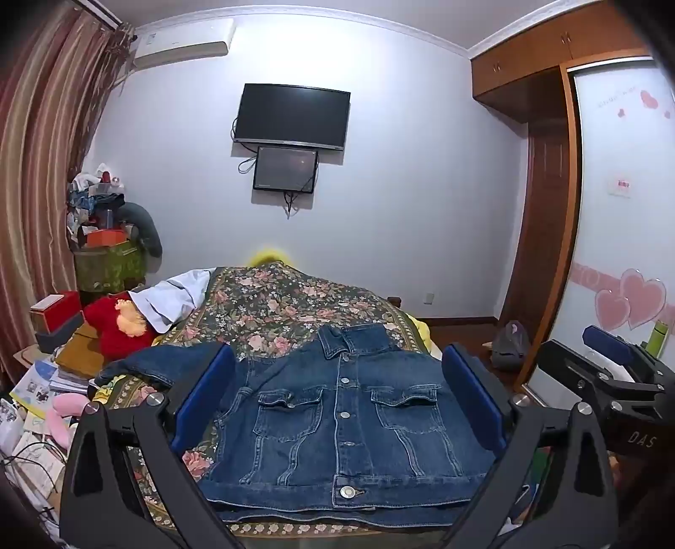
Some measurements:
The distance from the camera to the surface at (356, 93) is 156 centimeters.
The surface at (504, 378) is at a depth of 140 centimeters.
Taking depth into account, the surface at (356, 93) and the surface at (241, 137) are 88 centimeters apart.
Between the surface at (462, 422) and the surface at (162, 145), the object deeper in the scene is the surface at (162, 145).
